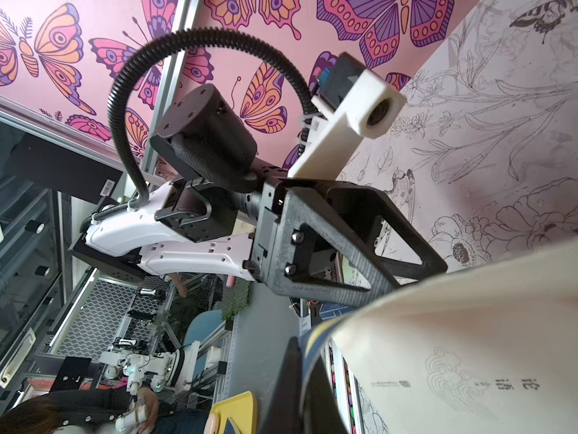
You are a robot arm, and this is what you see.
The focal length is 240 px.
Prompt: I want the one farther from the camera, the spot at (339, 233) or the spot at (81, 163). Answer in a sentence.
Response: It's the spot at (81, 163).

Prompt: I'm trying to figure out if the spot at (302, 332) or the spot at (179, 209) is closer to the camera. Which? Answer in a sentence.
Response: The spot at (179, 209) is nearer the lens.

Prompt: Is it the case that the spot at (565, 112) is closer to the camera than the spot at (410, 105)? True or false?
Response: True.

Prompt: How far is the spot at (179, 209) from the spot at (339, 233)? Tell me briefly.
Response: Estimated: 0.189 metres.

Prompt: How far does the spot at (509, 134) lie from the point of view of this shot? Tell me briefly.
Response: Close to 0.258 metres.

